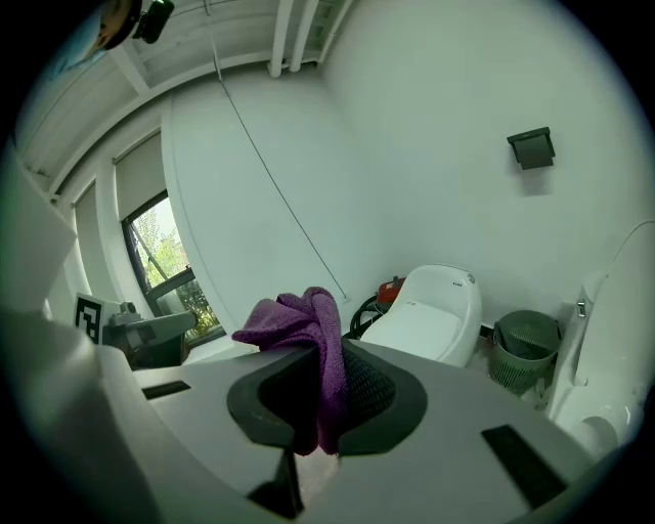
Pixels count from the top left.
- Pixel (263, 126) vs pixel (468, 310), which is nearer the lens?
- pixel (468, 310)
- which one is more distant pixel (357, 357) or pixel (400, 232)
- pixel (400, 232)
- Camera-to-pixel (300, 216) range? A rough figure will do. Say it as you would aloud.
- one thousand ninety-two millimetres
- How much distance separates the camera from pixel (286, 157)? A rough figure will do. Say it as you would aloud.
- one thousand twenty-one millimetres
- From the viewpoint of this shot, is pixel (225, 184) under 700 millimetres away? Write 1 for yes and 0 for no.
- 0
